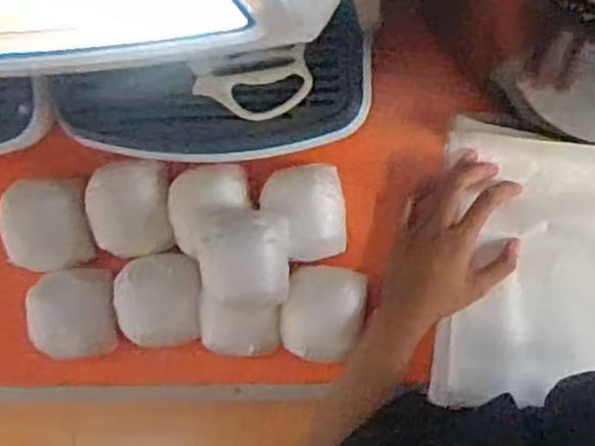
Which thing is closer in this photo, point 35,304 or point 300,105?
point 300,105

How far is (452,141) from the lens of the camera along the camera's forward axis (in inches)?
24.26

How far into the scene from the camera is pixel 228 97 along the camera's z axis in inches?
22.62

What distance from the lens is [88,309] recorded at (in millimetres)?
655

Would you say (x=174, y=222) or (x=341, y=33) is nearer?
(x=341, y=33)

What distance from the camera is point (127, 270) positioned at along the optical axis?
2.103ft

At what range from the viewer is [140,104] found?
61.4 cm

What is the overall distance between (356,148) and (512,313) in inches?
8.28

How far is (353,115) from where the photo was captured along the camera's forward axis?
57.9cm

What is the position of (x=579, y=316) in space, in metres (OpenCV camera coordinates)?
(0.260, 0.086, 0.592)

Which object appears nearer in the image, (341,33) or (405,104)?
(341,33)

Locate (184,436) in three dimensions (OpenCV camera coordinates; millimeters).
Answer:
(-238, 466, 1511)

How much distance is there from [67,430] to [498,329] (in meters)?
1.243

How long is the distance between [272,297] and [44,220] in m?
0.226

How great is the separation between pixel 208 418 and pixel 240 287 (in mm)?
958

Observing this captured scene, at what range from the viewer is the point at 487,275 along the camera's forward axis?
59.8 centimetres

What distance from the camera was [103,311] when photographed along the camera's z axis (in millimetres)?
665

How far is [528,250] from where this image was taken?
0.605 metres

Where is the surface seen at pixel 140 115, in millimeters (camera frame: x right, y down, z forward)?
(-131, -91, 619)

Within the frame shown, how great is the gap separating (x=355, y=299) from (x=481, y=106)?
0.676 feet

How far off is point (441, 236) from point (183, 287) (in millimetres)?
229
